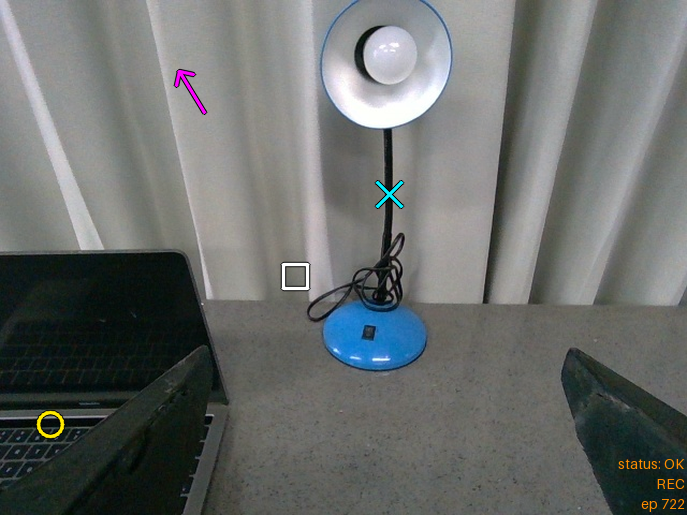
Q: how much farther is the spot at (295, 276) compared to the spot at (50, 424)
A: 21.4 centimetres
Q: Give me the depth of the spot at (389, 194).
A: 51.9 centimetres
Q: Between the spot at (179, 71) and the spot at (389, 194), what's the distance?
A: 28.0 centimetres
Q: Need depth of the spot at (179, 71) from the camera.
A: 48.4 centimetres
